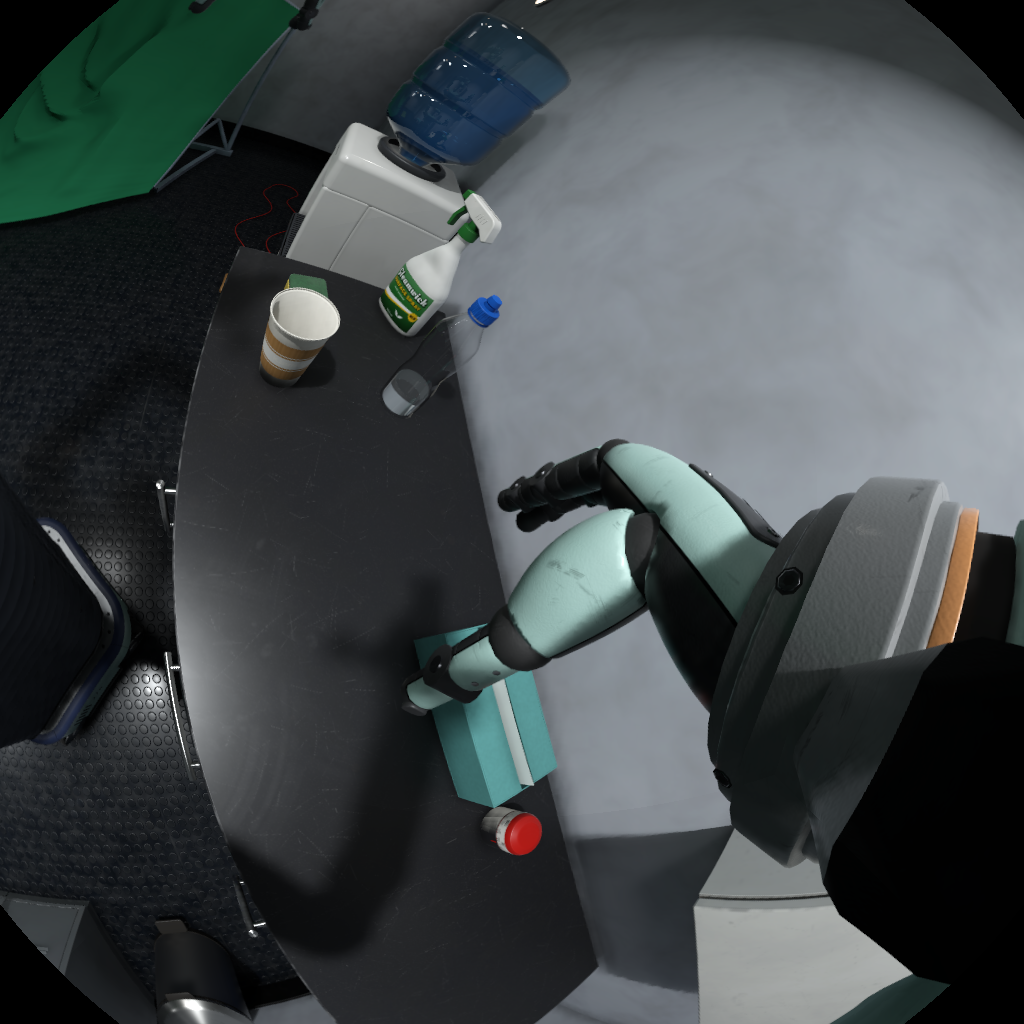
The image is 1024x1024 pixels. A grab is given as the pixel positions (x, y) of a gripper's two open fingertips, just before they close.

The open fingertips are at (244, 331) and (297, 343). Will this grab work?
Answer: No

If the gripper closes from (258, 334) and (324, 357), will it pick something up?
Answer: Yes

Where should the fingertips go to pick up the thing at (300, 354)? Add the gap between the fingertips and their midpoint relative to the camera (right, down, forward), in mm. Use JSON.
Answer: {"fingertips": [[258, 336], [324, 358]], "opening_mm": 88, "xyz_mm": [-255, -190, 372]}

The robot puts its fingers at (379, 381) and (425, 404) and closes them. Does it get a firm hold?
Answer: Yes

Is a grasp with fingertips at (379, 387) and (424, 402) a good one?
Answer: Yes

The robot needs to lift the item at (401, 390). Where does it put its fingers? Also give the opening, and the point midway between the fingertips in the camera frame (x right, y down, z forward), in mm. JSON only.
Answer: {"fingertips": [[384, 379], [421, 411]], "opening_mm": 76, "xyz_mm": [-165, -176, 555]}

